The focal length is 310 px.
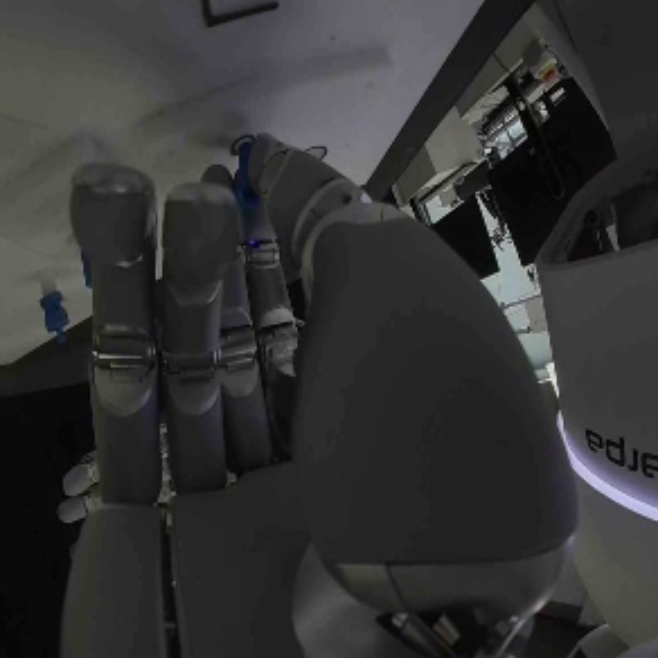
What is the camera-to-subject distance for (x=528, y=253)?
1.05 meters

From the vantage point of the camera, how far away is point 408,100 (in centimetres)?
16.1

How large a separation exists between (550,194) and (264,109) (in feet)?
3.84

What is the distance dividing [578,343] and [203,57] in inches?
9.74

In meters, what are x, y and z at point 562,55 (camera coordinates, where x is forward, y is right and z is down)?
(0.197, 0.240, -0.211)

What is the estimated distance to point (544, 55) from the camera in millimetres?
588

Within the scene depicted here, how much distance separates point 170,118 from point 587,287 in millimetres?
227

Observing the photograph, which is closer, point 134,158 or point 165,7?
point 165,7

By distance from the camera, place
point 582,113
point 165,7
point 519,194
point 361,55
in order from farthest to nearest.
point 519,194
point 582,113
point 361,55
point 165,7

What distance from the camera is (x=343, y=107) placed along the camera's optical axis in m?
0.13

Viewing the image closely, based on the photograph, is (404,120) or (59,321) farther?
(404,120)

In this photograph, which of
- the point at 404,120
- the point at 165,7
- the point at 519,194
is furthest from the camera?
the point at 519,194

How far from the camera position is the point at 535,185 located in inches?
37.15

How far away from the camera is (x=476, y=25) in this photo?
0.11 m

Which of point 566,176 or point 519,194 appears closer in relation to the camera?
point 566,176

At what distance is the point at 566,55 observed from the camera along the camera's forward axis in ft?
0.63

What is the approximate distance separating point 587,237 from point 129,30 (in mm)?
309

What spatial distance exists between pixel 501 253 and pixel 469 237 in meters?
2.62

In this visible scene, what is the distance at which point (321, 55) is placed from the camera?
0.321 ft

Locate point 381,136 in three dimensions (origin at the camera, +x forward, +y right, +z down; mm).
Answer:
(191, 38, -107)

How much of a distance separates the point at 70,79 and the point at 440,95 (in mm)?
214

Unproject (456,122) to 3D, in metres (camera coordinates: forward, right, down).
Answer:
(1.337, 0.674, -0.843)

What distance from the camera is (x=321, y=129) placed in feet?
0.46
